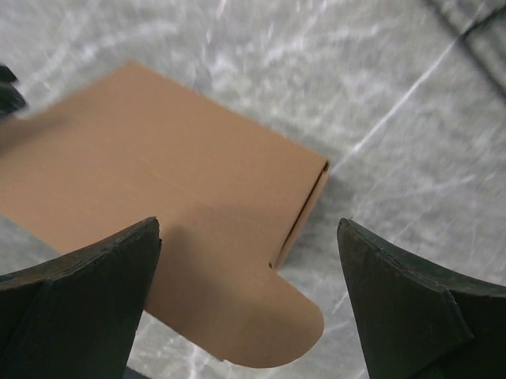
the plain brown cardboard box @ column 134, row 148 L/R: Left
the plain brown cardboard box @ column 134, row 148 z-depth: 186 millimeters
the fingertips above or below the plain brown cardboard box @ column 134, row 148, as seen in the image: Below
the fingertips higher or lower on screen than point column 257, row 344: Higher
